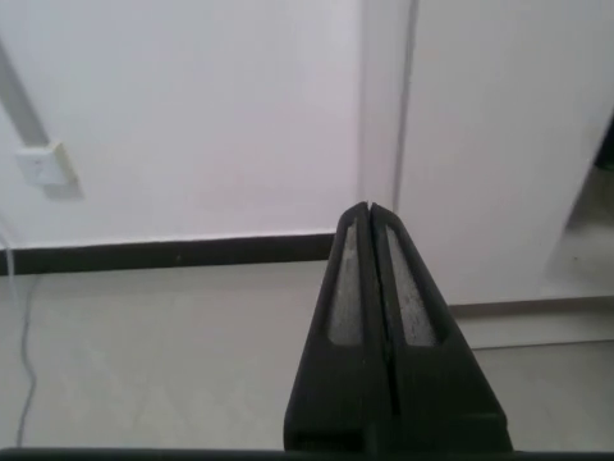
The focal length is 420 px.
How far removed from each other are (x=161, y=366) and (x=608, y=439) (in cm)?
60.7

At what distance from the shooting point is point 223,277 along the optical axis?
2.341ft

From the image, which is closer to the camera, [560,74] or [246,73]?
[560,74]

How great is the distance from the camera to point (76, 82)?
21.96 inches

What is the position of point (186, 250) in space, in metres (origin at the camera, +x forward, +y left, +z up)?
(0.700, 0.199, -0.033)

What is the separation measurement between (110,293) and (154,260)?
85mm

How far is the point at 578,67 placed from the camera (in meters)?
0.345

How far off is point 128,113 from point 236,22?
19.2cm

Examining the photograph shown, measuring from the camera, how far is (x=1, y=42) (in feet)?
1.738

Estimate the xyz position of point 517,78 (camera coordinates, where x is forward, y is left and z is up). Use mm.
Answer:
(350, -183, 132)

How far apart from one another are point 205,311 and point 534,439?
49.6 centimetres

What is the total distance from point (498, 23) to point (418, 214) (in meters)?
0.189

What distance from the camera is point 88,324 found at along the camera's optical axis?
65.7cm

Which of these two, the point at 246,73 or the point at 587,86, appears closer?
the point at 587,86

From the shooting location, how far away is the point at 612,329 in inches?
23.90

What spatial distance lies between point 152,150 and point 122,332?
27.7 centimetres

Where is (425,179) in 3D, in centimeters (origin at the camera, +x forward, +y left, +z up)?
(40.8, -11.7, 5.0)

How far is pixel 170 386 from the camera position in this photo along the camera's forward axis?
1.907 ft

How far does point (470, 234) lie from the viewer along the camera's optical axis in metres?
0.457

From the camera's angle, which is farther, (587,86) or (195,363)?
(195,363)

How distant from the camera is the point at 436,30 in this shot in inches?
12.74
